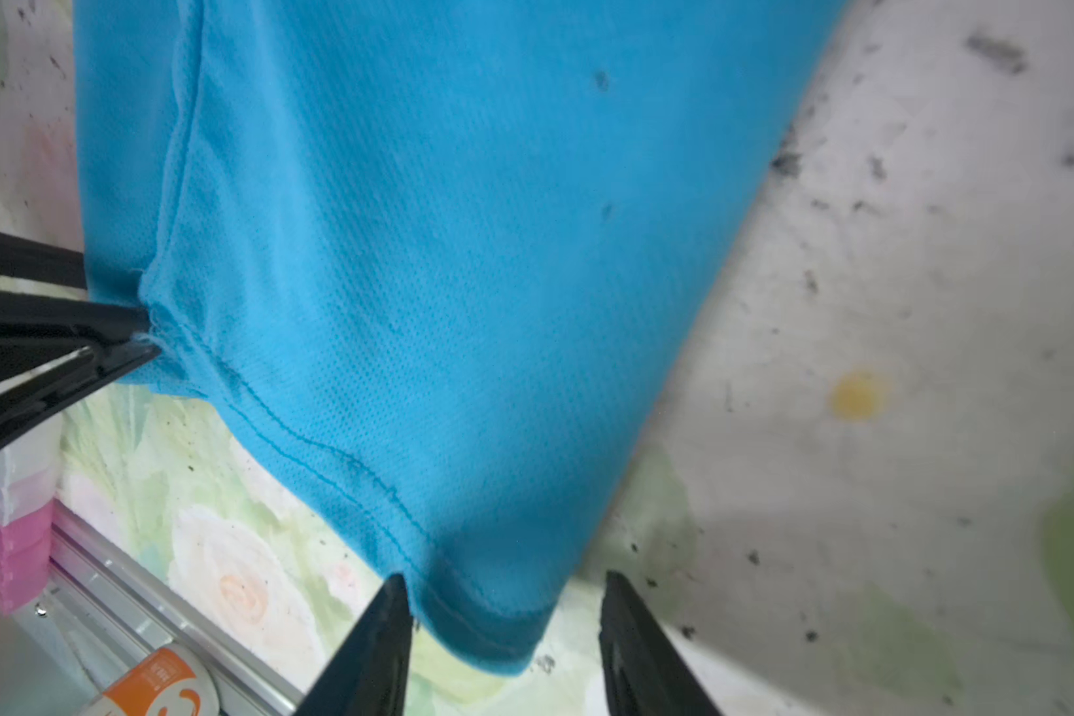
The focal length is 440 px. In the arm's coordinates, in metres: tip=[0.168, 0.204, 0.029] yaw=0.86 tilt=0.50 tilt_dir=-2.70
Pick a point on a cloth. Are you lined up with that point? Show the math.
Cloth: at (427, 150)
Going straight down, the gripper lands at: (508, 582)
Error right in the image ≈ -0.021 m
Error up in the image ≈ 0.086 m
Image right, in the arm's axes = (cos(yaw), sin(yaw)) = (cos(0.86), sin(0.86)) = (0.652, 0.758)
Image up, in the arm's axes = (-sin(yaw), cos(yaw)) = (-0.758, 0.652)
Move = error right × image right + error up × image up = -0.021 × (0.652, 0.758) + 0.086 × (-0.758, 0.652) = (-0.079, 0.040) m
Goal = tip + move = (0.168, 0.204) + (-0.079, 0.040) = (0.089, 0.244) m
Length of the move = √((-0.079)² + 0.040²) = 0.089 m
Lined up (within 0.02 m)? 0.089 ≥ 0.02, so no
